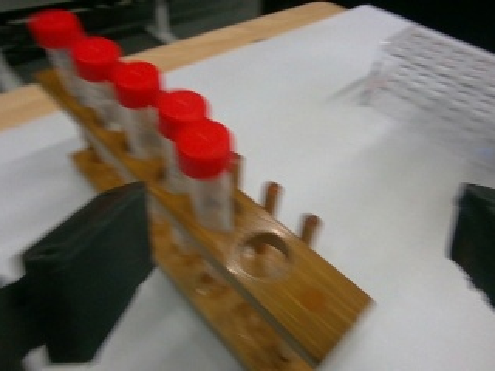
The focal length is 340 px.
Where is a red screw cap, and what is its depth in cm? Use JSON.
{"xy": [183, 110], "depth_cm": 12.9}
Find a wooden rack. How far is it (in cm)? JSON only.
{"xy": [277, 302], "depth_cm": 12.8}
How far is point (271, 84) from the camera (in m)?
0.401
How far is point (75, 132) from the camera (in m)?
0.308
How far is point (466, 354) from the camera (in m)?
0.206
